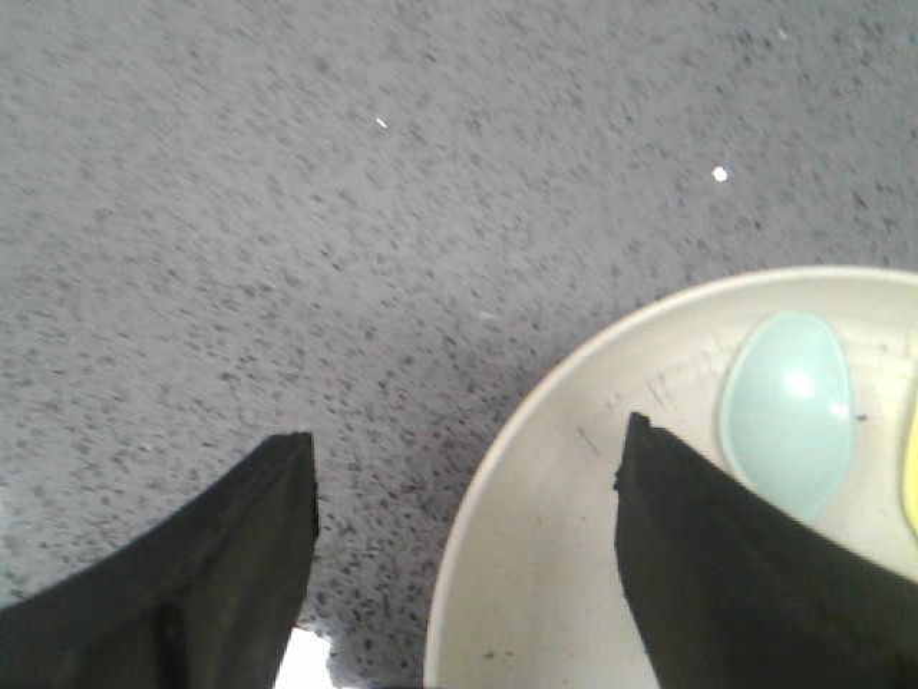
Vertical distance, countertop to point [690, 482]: 4.1 in
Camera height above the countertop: 7.9 in
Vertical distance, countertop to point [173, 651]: 5.0 in
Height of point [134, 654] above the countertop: 5.2 in
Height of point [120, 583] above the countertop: 5.1 in
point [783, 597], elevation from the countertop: 4.8 in
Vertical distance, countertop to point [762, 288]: 1.0 in
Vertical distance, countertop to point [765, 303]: 0.8 in
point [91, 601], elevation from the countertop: 5.2 in
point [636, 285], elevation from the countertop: 0.0 in
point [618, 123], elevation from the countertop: 0.0 in
